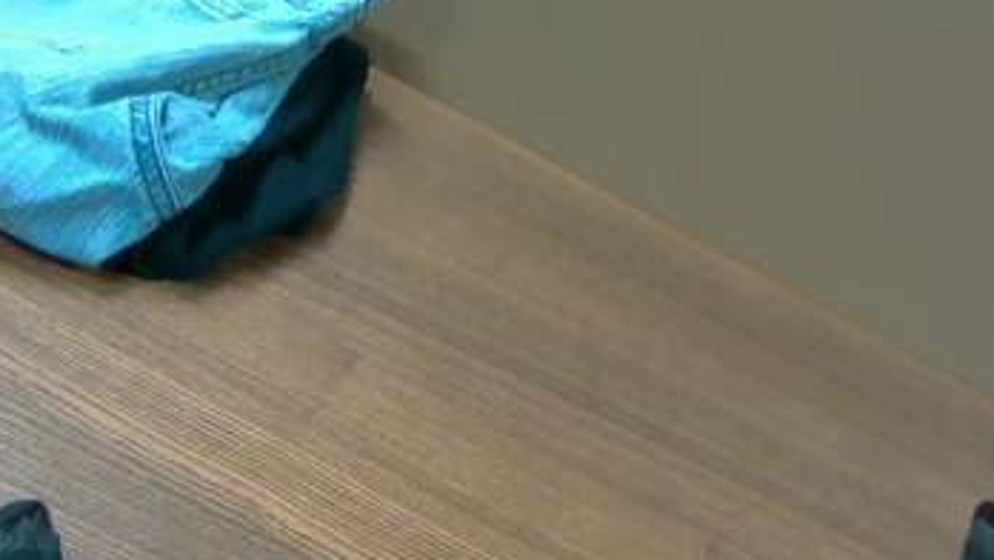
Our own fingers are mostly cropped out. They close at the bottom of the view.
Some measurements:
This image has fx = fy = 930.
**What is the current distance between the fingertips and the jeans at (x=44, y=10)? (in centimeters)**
43.2

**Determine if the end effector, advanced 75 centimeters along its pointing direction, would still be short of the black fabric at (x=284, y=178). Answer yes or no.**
No

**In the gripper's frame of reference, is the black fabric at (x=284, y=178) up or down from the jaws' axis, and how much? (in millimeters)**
96 down

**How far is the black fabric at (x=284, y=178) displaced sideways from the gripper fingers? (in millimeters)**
107 to the left

